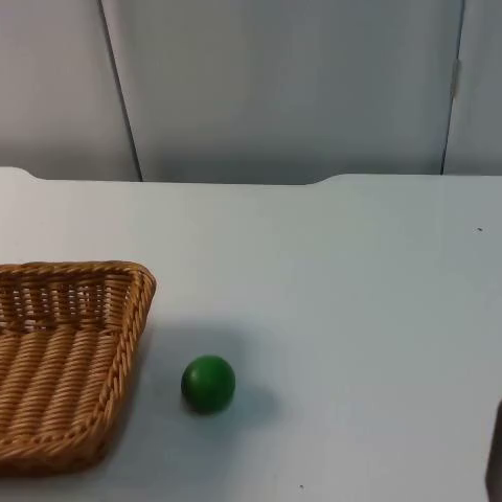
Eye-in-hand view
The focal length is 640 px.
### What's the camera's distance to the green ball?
roughly 50.1 cm

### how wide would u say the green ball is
roughly 4.2 cm

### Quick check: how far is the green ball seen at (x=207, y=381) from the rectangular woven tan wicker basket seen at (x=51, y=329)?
roughly 17.2 cm

